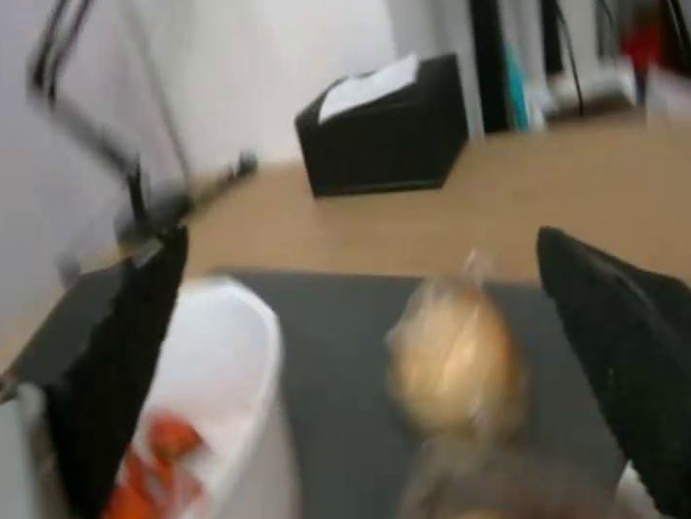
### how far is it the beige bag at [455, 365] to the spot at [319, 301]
21.8 centimetres.

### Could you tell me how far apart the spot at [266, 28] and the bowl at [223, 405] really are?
53.5 centimetres.

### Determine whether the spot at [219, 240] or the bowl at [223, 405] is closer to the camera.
The bowl at [223, 405].

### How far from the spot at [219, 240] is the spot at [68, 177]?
49.5 centimetres.

